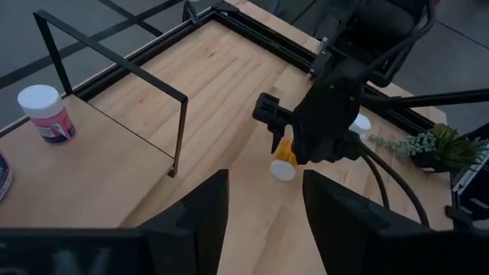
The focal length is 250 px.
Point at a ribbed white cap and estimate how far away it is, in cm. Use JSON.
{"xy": [361, 126], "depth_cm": 47.1}
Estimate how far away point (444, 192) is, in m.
0.554
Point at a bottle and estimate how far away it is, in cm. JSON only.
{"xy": [40, 99], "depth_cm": 27.9}
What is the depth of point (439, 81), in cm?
252.1
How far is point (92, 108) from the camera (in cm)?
38.0
